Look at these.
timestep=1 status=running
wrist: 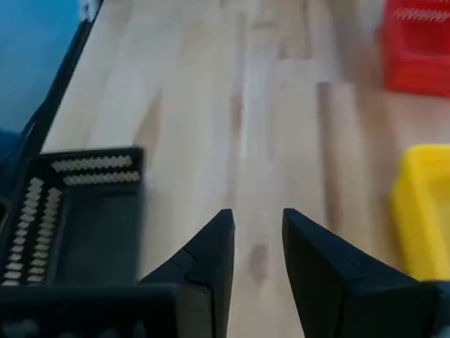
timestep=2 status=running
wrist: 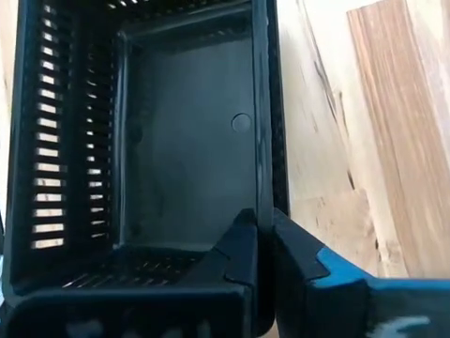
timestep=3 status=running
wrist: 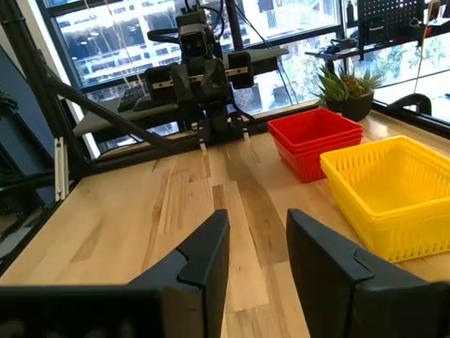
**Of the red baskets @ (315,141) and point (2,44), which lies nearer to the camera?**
the red baskets @ (315,141)

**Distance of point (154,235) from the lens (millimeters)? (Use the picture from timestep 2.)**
163 millimetres

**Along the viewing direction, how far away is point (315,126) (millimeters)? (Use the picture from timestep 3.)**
582 millimetres

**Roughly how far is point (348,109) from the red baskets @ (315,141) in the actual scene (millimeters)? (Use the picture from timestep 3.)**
259 millimetres

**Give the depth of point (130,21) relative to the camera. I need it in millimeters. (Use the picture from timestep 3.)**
3112 millimetres

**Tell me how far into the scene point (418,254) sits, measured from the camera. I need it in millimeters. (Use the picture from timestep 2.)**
165 millimetres

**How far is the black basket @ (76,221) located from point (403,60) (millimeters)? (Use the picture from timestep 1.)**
384 millimetres

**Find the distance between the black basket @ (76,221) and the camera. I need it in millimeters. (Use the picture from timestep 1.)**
301 millimetres

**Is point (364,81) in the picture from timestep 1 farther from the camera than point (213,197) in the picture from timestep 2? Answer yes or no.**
yes

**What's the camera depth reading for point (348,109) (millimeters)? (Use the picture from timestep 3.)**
654 millimetres

